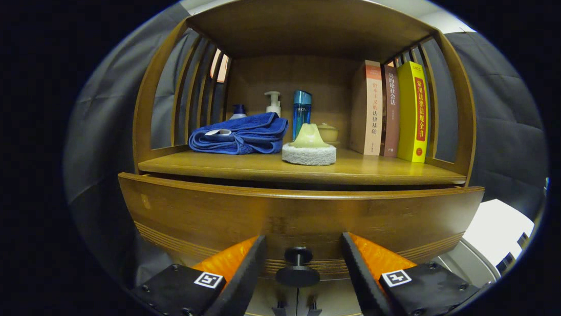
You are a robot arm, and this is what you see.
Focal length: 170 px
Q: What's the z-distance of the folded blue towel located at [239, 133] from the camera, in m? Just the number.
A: 0.298
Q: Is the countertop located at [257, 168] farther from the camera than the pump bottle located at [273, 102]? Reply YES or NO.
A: NO
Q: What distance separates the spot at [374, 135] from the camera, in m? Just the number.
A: 0.331
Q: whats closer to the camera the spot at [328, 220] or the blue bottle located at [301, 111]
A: spot at [328, 220]
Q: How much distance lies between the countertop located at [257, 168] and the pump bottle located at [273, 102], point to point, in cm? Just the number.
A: 36.2
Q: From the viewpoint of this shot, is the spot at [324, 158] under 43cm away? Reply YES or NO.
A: YES
